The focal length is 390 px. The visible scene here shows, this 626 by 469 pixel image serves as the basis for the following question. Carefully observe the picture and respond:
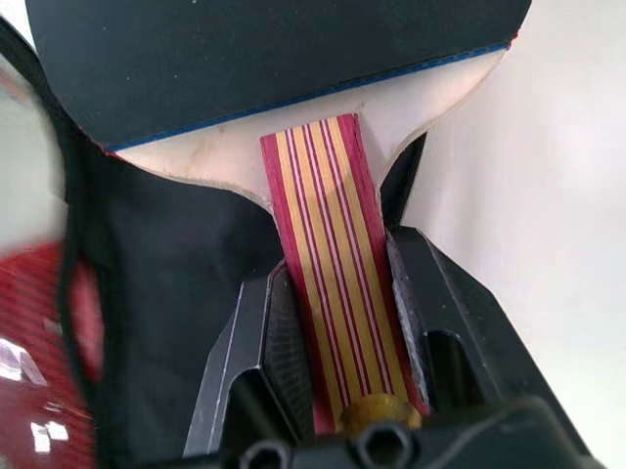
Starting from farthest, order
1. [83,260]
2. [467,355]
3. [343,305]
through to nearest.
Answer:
[83,260] > [343,305] > [467,355]

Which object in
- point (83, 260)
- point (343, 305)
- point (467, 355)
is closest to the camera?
point (467, 355)

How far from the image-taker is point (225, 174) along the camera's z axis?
0.099m

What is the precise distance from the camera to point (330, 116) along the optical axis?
0.096m

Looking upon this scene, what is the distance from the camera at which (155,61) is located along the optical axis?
0.317ft

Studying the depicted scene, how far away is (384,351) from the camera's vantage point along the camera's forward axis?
8.2cm

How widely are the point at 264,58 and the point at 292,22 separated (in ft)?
0.035

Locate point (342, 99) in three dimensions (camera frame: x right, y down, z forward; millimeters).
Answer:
(8, -34, 96)

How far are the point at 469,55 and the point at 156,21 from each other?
7.8 cm

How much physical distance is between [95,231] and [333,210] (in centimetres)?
11.3

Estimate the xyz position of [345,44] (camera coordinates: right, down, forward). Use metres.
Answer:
(0.009, -0.046, 0.093)

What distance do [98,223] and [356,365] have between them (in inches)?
4.89

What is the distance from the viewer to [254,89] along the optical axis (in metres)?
0.095

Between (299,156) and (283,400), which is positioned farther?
(299,156)

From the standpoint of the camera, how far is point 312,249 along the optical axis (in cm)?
8.7

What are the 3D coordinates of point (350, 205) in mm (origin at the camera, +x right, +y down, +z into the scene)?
(10, -6, 89)

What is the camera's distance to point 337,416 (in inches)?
3.23

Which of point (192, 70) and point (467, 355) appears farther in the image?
point (192, 70)

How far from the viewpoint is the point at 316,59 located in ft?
0.308

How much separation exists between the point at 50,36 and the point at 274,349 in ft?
0.324

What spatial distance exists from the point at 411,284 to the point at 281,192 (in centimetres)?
3.9

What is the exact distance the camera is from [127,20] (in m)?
0.096
